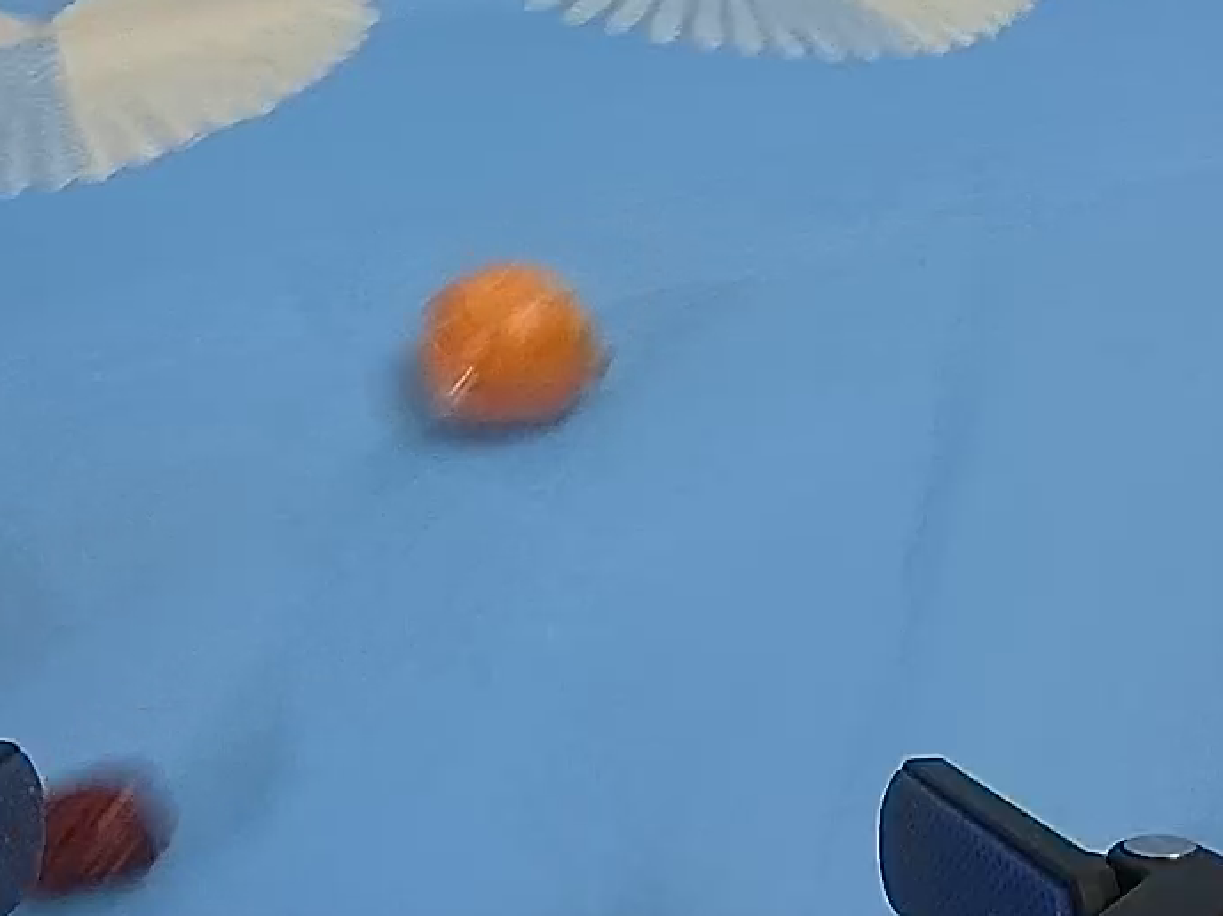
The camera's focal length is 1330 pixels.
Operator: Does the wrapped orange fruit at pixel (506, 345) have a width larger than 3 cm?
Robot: Yes
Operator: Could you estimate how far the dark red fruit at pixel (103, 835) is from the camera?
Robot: 21.6 cm
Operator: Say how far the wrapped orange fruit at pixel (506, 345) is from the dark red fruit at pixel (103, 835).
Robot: 14.1 cm
